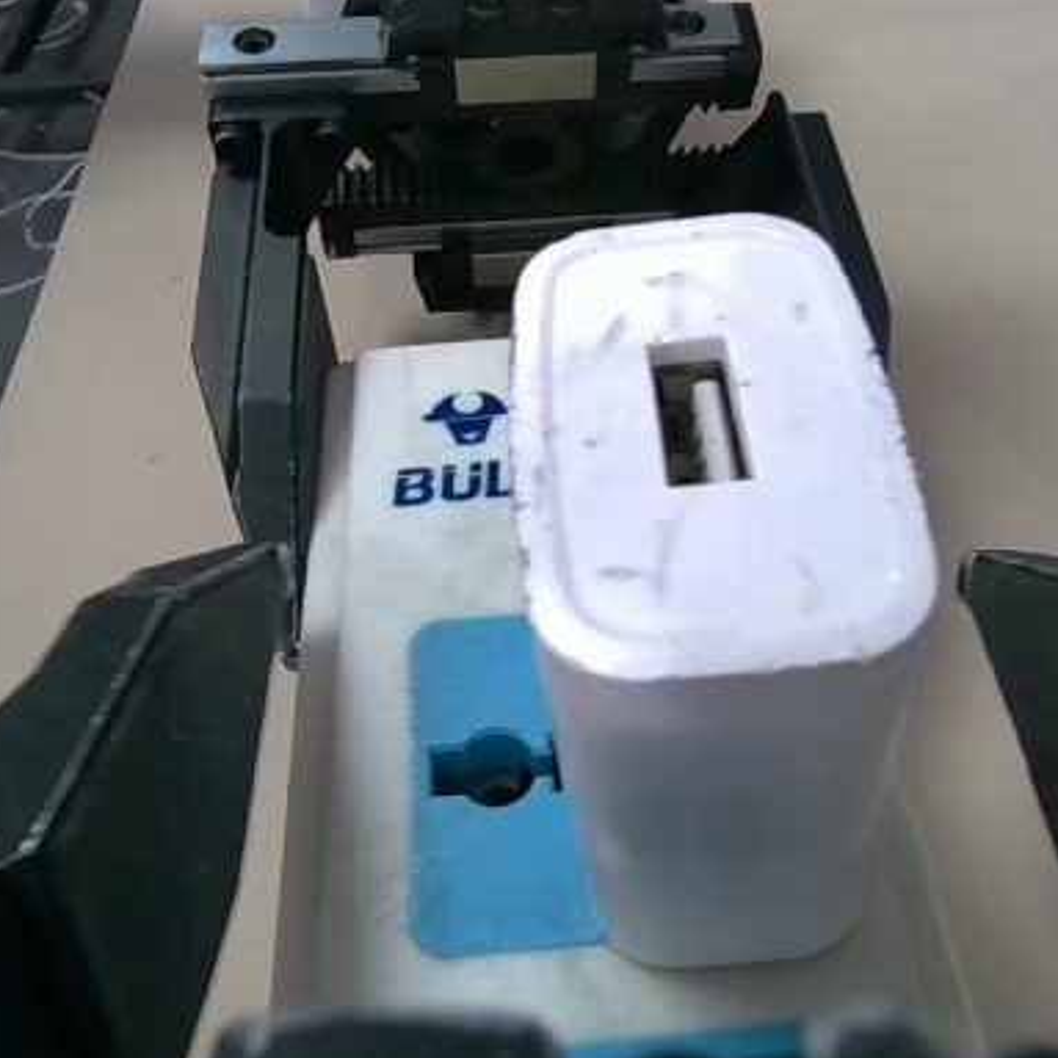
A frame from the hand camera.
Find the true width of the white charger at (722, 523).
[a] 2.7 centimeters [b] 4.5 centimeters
a
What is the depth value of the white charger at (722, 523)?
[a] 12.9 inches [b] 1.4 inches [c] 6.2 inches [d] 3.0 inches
d
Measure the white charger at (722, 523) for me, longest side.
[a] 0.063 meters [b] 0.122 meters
a
